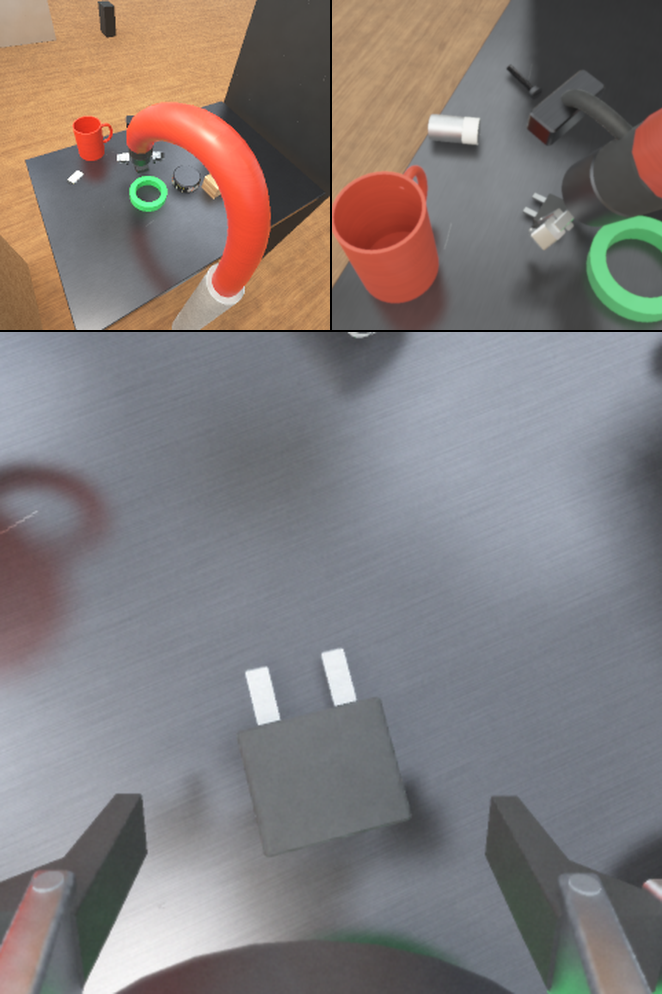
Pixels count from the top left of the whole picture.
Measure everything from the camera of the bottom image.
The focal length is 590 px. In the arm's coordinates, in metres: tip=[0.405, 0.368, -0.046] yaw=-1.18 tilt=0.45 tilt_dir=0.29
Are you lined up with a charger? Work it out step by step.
Charger: at (320, 766)
Spot straight below the gripper: (311, 811)
Offset right in the image: about 0.003 m
Offset up in the image: about 0.012 m
Image right, in the arm's axes = (cos(yaw), sin(yaw)) = (cos(-1.18), sin(-1.18)) = (0.381, -0.925)
Image up, in the arm's axes = (-sin(yaw), cos(yaw)) = (0.925, 0.381)
Move = offset right * image right + offset up * image up = 0.003 * (0.381, -0.925) + 0.012 * (0.925, 0.381) = (0.012, 0.002) m
Goal = tip + move = (0.405, 0.368) + (0.012, 0.002) = (0.417, 0.370) m
Length of the move = sqrt(0.012^2 + 0.002^2) = 0.012 m
Lined up (within 0.02 m)? 0.012 < 0.02, so yes
